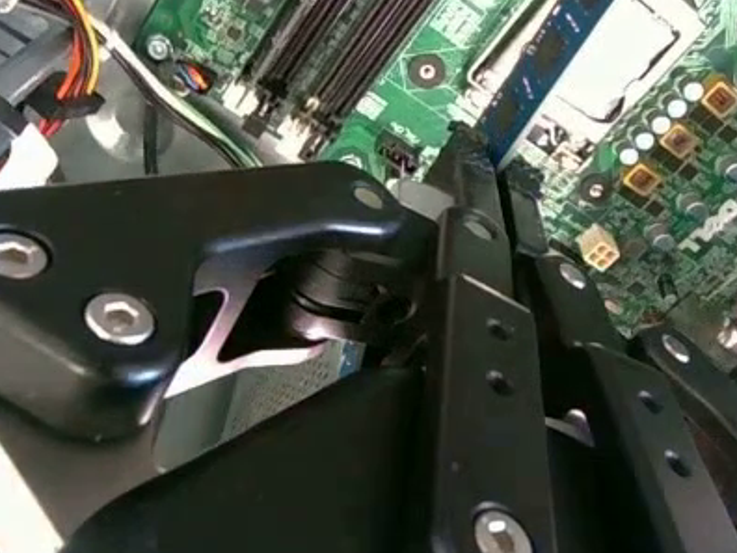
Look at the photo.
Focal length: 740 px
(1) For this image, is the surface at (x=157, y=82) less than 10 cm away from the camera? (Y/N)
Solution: N.
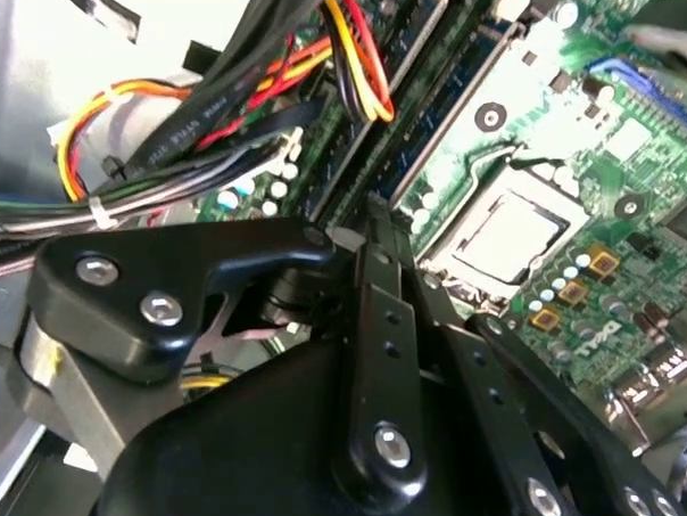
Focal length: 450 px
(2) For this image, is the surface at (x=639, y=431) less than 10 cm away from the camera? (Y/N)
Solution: N.
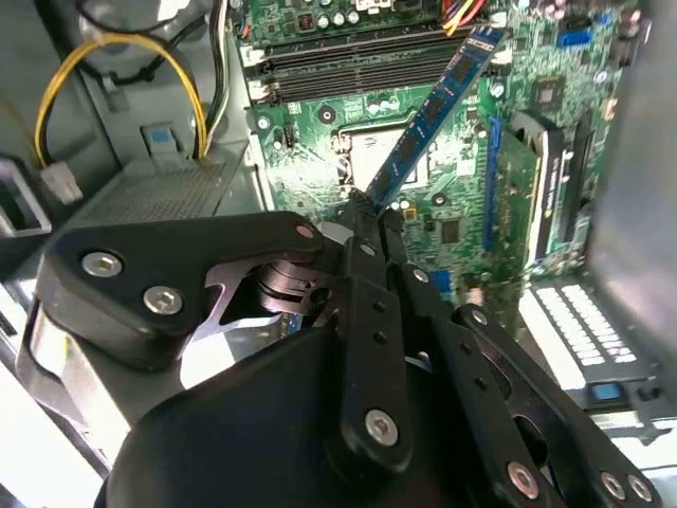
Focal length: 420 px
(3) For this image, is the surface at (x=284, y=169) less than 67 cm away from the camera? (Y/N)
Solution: Y.
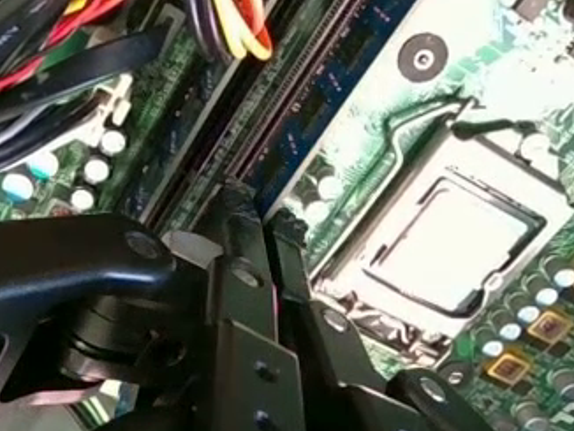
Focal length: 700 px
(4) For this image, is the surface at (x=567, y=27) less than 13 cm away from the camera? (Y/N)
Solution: N.
